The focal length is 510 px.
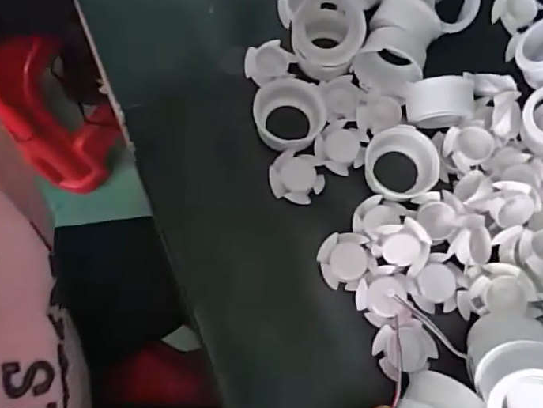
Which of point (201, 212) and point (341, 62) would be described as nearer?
point (341, 62)

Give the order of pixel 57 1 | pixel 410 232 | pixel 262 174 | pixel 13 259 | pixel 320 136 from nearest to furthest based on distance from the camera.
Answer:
pixel 13 259 → pixel 410 232 → pixel 320 136 → pixel 262 174 → pixel 57 1

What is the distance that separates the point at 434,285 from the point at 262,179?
6.69 inches

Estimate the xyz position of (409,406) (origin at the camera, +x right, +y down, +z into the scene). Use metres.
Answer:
(0.080, 0.116, 0.293)

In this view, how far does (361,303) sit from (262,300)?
0.117 meters

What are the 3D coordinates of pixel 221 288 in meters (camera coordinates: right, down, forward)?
(-0.043, 0.073, 0.448)

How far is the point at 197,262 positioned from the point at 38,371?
7.82 inches

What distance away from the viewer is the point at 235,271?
451mm

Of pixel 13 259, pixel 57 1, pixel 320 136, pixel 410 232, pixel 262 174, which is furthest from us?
pixel 57 1

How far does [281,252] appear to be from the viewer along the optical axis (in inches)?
17.77

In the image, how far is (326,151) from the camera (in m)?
0.385

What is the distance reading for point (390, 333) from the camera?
0.346 meters

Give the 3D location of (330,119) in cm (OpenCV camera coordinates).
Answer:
(4.6, -6.6, 39.0)

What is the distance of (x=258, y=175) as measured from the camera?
440 millimetres

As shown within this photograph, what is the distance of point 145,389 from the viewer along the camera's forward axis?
0.606 metres

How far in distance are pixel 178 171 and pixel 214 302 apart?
0.385ft

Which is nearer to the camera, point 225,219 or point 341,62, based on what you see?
point 341,62

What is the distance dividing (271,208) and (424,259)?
0.487 feet

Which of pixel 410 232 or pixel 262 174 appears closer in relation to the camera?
pixel 410 232

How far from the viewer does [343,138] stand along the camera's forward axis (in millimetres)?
388

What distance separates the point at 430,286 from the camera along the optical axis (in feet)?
1.159

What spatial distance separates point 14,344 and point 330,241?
0.201 metres

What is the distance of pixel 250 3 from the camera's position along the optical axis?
42.9cm
